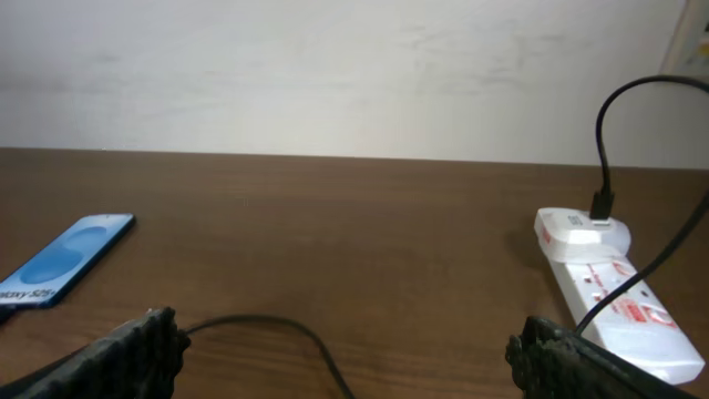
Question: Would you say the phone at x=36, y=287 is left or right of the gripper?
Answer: left

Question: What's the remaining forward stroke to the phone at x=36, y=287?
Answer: about 0.210 meters

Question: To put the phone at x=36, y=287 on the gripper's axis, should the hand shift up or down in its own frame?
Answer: down

